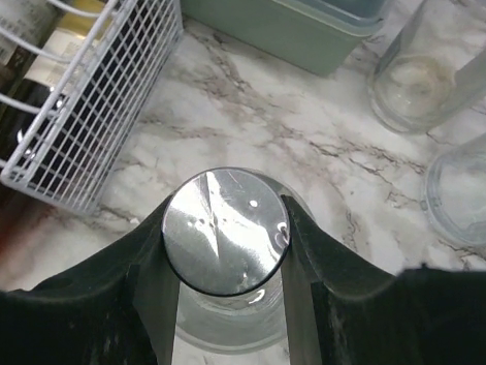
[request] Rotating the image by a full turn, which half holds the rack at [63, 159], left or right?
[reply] Left.
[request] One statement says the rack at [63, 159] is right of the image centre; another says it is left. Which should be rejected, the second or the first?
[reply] The first.
